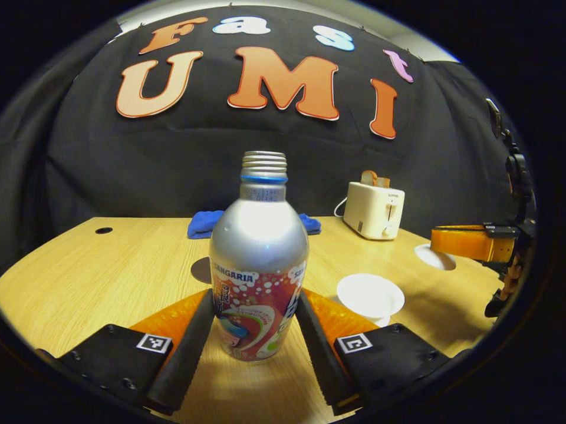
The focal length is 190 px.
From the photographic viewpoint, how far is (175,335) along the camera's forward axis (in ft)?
0.213

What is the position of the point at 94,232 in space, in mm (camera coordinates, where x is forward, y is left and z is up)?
(300, 494, -64)

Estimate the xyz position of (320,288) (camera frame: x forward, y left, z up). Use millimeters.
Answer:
(263, -62, -132)

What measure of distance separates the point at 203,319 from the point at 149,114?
587 millimetres

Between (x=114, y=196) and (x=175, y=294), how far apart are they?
0.491m

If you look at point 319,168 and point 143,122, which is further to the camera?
point 319,168

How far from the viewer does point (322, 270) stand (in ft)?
1.037

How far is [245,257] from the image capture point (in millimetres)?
88

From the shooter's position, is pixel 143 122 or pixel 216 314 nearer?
pixel 216 314

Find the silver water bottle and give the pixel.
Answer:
[257,258]

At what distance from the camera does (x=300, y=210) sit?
0.645 metres

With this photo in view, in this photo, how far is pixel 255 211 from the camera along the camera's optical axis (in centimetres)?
9.6

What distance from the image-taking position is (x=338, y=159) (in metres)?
0.613

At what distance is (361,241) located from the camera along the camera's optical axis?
481 mm

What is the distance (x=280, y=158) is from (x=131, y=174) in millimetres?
553

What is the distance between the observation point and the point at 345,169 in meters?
0.642

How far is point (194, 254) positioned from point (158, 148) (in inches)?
14.36

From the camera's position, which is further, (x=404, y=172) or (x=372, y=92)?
(x=404, y=172)
